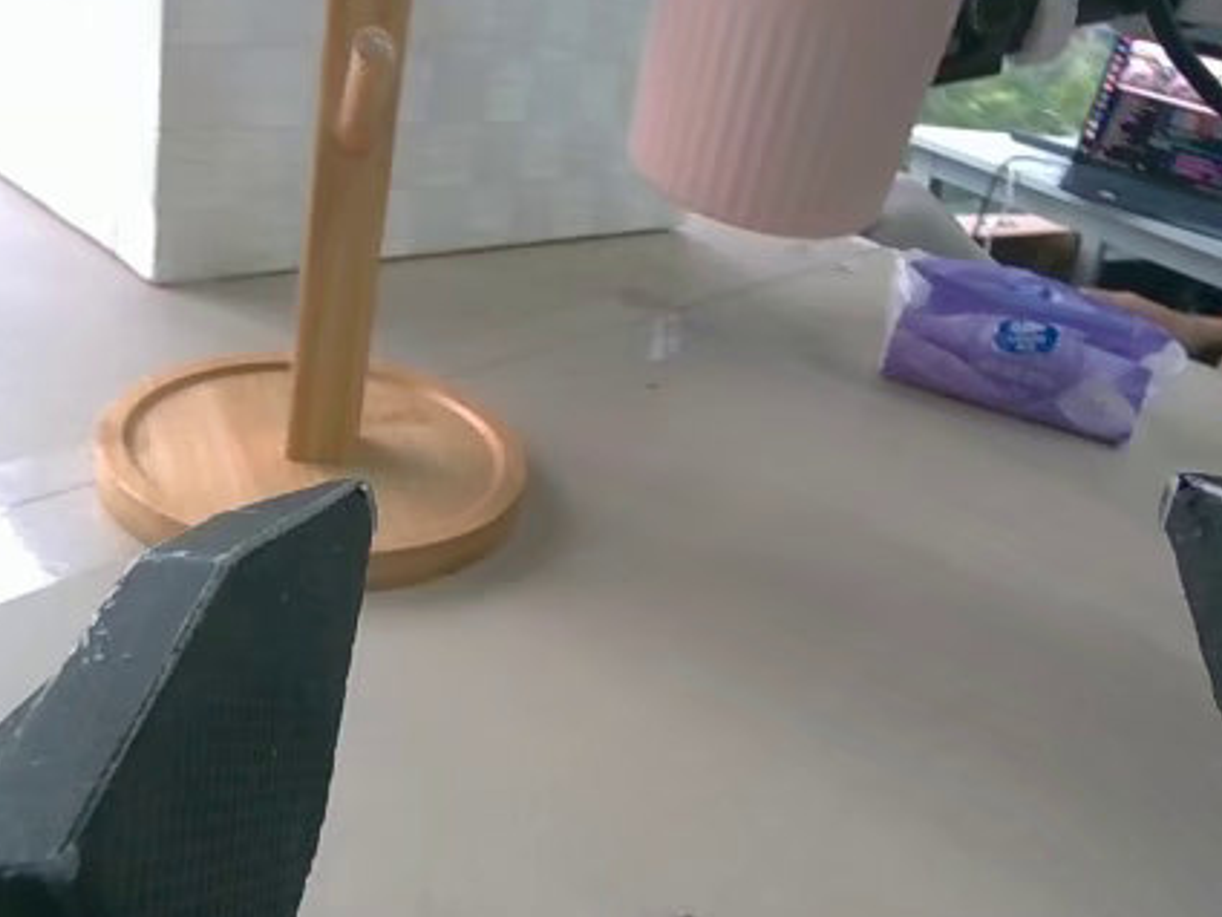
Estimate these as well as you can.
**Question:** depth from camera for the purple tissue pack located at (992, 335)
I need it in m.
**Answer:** 0.518 metres.

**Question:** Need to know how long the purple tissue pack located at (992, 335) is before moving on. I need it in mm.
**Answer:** 120 millimetres.

